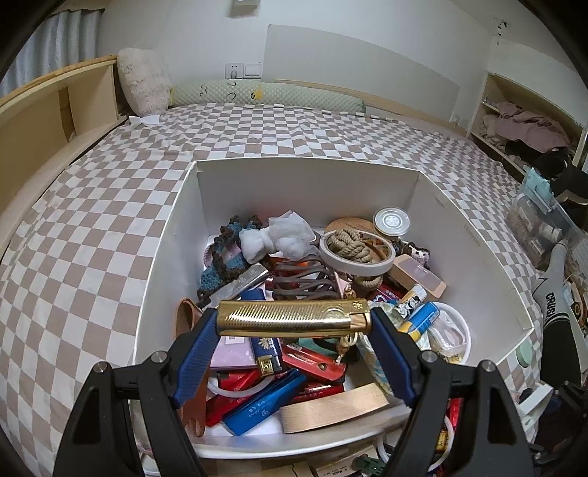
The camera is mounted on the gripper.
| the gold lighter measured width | 0.7 inches |
